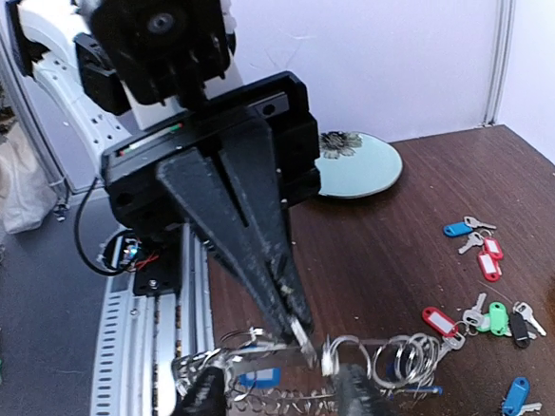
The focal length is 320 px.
Query: Between the spot at (348, 89) and the spot at (127, 200), which is nearer the lens?
Result: spot at (127, 200)
Query: How far is the spot at (373, 92) from me, looking through this camera in millimeters? Number only.
Result: 609
Query: Say the depth of the spot at (187, 135). Give it in millimeters. Number only.
Result: 124
Query: What distance is there between the spot at (187, 135) and the spot at (125, 361) in millimeters? Number only.
Result: 326
Query: What's the distance to the spot at (407, 81) from the camera position in millimeters? Number only.
Result: 603
Query: Which object lies further away from the lens, the spot at (125, 361) or the spot at (411, 274)?
Result: spot at (411, 274)
Query: How much distance lies between the spot at (411, 274) and the spot at (127, 200), point to point in millimeters? Number only.
Result: 353
Query: Distance from the spot at (348, 89) to the spot at (373, 92) in millimeters? Number only.
Result: 58
